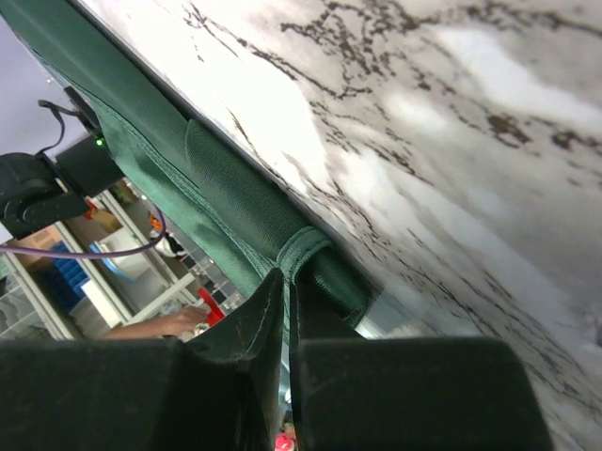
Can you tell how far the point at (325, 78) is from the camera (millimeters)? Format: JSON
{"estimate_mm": 60}
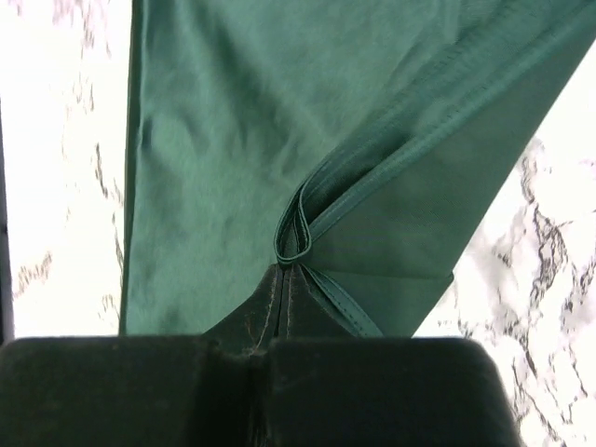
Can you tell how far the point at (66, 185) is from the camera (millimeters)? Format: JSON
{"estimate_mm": 216}
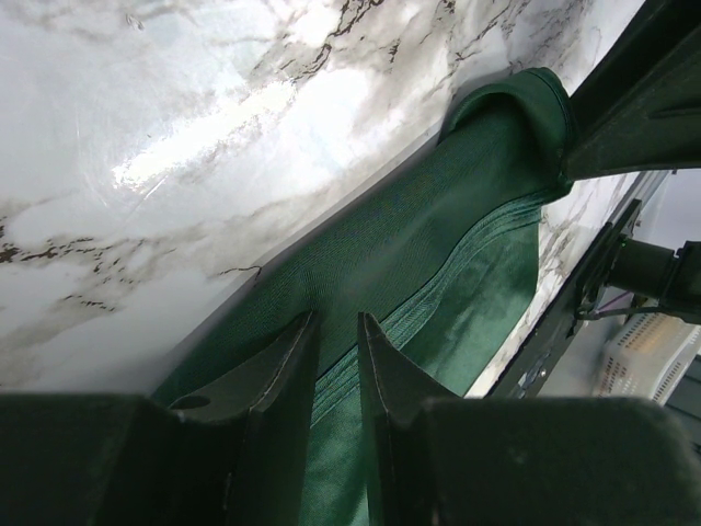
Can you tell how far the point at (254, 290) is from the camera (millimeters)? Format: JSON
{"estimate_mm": 130}
